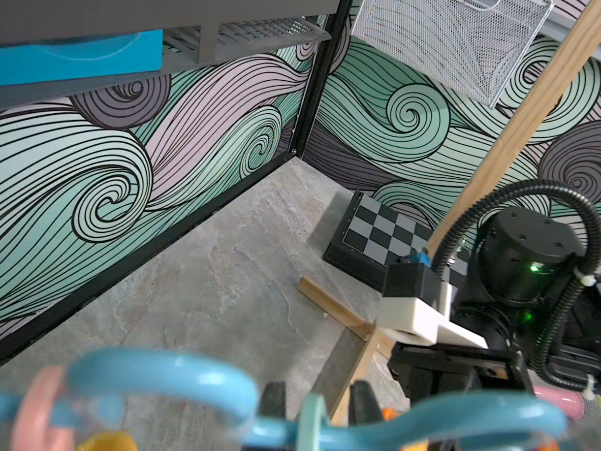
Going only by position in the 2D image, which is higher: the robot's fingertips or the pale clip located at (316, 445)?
The robot's fingertips.
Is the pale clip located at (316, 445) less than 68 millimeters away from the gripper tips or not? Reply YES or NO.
YES.
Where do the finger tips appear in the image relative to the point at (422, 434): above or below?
Above.
